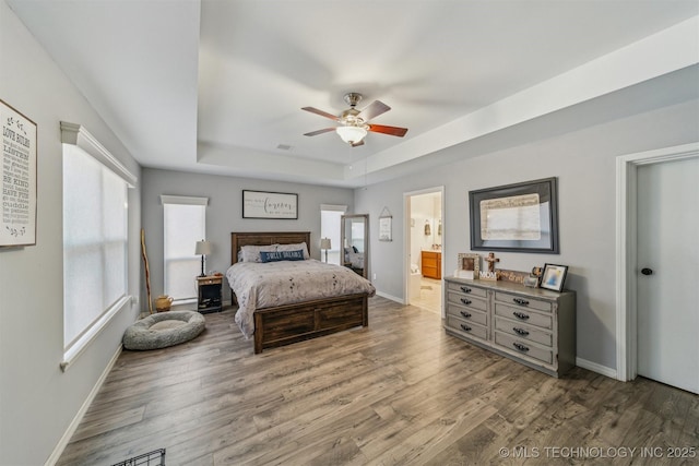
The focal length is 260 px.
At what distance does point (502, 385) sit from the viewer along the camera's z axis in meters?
2.44

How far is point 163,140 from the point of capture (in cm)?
320

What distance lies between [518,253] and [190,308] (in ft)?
17.4

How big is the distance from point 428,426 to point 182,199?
4946 mm

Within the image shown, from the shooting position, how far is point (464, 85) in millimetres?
2447

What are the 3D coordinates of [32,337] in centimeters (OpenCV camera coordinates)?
(-174, 57, 145)

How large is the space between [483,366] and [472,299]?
790 mm

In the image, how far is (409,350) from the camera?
3.15 metres

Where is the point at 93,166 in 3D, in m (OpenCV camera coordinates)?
(-2.36, -0.62, 2.45)

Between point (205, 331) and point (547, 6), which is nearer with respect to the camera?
point (547, 6)

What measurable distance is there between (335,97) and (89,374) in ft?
10.7

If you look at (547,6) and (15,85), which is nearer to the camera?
(15,85)

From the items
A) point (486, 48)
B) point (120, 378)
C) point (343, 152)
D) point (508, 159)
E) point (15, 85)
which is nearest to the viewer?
point (15, 85)

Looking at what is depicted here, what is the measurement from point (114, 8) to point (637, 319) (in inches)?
179

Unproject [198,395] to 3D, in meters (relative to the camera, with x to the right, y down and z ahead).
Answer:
(-1.31, 1.41, 2.29)

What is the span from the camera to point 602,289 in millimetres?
2633

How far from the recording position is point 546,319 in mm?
2623

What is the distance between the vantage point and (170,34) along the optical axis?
149cm

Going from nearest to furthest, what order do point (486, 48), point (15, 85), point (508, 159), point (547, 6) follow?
point (15, 85) → point (547, 6) → point (486, 48) → point (508, 159)

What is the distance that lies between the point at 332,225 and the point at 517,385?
471cm

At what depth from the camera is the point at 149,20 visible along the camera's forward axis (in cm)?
138

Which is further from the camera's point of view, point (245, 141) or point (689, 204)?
point (245, 141)

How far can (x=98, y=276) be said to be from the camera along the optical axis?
8.30ft
